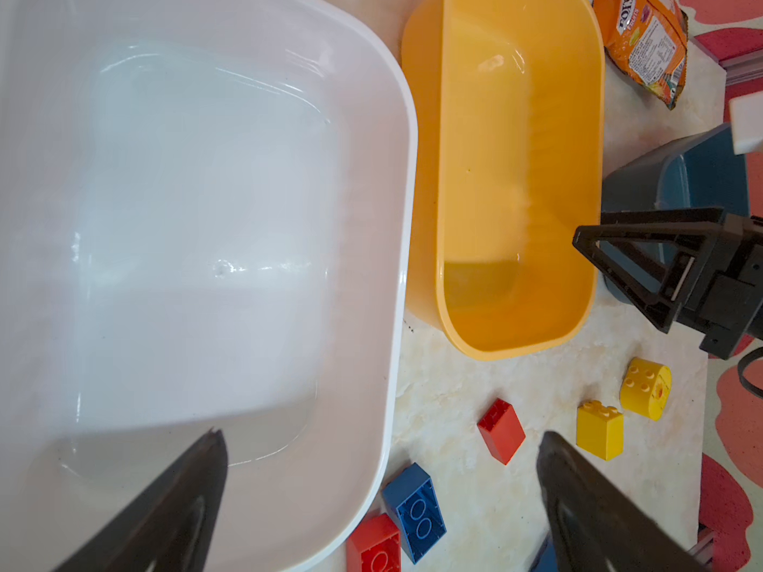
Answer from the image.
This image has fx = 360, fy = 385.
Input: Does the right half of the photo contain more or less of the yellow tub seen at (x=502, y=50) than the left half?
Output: More
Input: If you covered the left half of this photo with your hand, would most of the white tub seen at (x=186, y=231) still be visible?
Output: No
